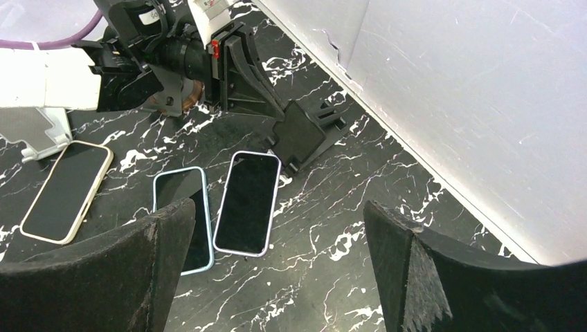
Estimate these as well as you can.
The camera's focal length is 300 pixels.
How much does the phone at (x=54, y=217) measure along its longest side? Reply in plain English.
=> Judging from the image, the phone at (x=54, y=217) is about 152 millimetres long.
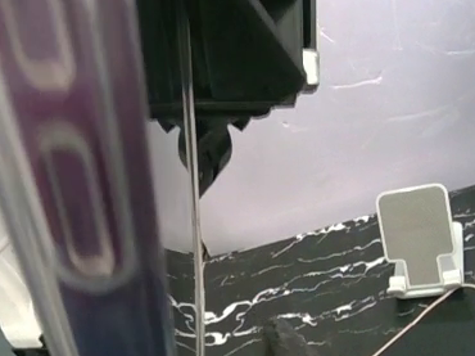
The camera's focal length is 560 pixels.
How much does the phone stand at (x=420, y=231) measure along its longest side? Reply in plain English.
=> Judging from the image, the phone stand at (x=420, y=231) is about 105 millimetres long.
